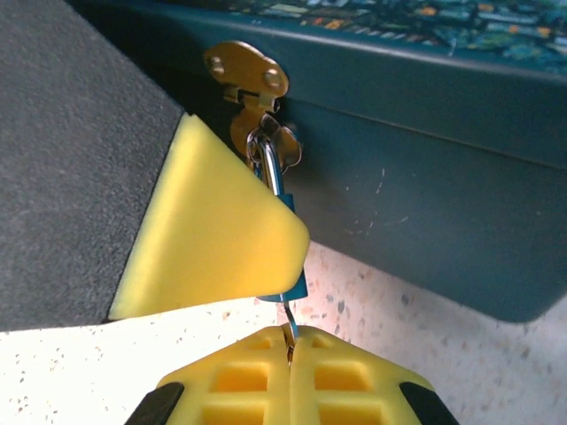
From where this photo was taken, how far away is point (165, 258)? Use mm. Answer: 56 mm
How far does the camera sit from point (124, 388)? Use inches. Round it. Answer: 6 in
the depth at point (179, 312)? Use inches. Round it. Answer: 6 in
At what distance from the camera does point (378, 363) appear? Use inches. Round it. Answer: 3 in
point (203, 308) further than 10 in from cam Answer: No
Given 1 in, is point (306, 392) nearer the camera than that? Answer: No
